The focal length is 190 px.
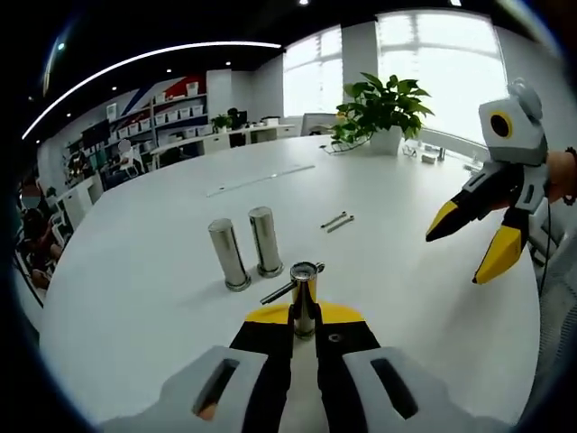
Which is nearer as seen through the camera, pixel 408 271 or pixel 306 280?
pixel 306 280

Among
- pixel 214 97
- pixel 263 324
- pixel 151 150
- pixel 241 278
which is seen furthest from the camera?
pixel 214 97

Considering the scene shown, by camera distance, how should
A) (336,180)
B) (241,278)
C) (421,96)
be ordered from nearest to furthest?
(241,278), (336,180), (421,96)

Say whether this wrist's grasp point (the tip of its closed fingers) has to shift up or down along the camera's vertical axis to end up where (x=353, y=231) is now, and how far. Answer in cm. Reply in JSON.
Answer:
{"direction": "up", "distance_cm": 4.4}

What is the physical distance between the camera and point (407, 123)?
1.894ft

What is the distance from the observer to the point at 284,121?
13.234 feet

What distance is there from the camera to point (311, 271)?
96 mm

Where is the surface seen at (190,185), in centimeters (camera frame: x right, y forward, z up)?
(-28.1, 42.8, 8.9)

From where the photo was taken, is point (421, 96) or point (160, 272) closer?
point (160, 272)

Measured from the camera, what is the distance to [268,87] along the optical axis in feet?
13.369

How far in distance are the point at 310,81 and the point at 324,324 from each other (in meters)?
4.024

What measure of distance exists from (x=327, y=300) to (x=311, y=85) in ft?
12.884

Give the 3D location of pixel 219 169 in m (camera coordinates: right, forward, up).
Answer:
(-0.251, 0.544, 0.158)

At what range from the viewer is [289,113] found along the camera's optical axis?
384.3cm

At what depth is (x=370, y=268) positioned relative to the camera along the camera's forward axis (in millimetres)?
182

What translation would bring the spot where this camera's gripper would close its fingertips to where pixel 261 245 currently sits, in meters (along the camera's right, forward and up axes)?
(-0.037, 0.046, 0.036)

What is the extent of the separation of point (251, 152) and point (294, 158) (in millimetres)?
259

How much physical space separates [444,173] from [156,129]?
17.806 feet

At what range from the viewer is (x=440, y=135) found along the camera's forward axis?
166.8cm

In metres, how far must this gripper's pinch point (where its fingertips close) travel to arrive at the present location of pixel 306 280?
0.038

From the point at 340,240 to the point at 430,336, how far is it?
0.491 feet

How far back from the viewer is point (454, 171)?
574 millimetres

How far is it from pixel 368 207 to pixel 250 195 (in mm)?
214

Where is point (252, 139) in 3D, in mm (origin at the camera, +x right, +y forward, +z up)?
(-965, 3586, 1647)

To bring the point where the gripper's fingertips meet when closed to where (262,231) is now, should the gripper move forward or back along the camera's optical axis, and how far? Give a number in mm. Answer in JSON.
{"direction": "forward", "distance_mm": 38}

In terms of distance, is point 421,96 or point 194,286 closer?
point 194,286

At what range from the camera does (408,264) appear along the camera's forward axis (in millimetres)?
181
